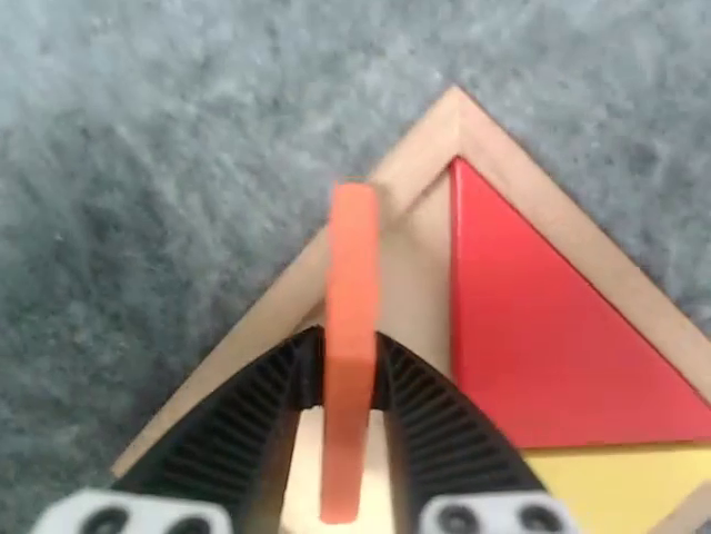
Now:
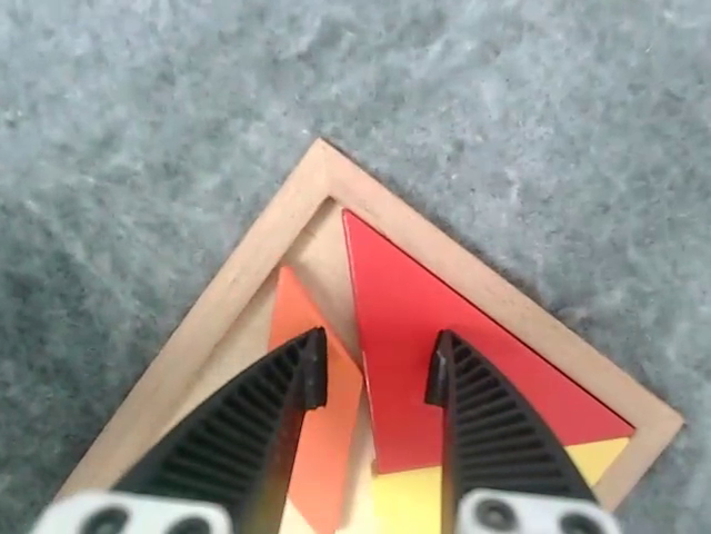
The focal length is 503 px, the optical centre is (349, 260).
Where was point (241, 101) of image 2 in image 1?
[366, 33]
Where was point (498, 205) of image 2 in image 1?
[636, 182]
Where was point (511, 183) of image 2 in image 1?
[656, 159]
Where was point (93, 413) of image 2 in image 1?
[167, 367]
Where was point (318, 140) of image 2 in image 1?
[453, 88]
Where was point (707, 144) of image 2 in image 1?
out of view
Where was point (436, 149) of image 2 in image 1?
[576, 111]
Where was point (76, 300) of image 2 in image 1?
[156, 243]
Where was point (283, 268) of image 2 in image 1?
[392, 233]
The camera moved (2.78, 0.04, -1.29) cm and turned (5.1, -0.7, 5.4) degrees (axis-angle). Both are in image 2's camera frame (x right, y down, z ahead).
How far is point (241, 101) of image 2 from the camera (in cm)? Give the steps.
Same point in image 1: (366, 33)
Lens distortion: small
Without the rotation = (366, 33) rotated by (-5.1, 0.7, -5.4) degrees = (353, 84)
Parallax in x = 353 − 241 = 112 px
Pixels from centre = 353 − 349 = 4 px
Depth = (focal length × move right − pixels from centre × move ahead) ÷ parallax = (503 × 2.78 − 4 × (-1.29)) ÷ 112 = (1398.34 − (-5.16)) ÷ 112 = 1403.5 ÷ 112 = 12.5 cm
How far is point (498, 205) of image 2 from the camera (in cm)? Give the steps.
Same point in image 1: (636, 182)
Lens distortion: small
Without the rotation = (636, 182) rotated by (-5.1, 0.7, -5.4) degrees = (634, 200)
Parallax in x = 634 − 498 = 136 px
Pixels from centre = 634 − 349 = 285 px
Depth = (focal length × move right − pixels from centre × move ahead) ÷ parallax = (503 × 2.78 − 285 × (-1.29)) ÷ 136 = (1398.34 − (-367.65)) ÷ 136 = 1765.99 ÷ 136 = 13.0 cm
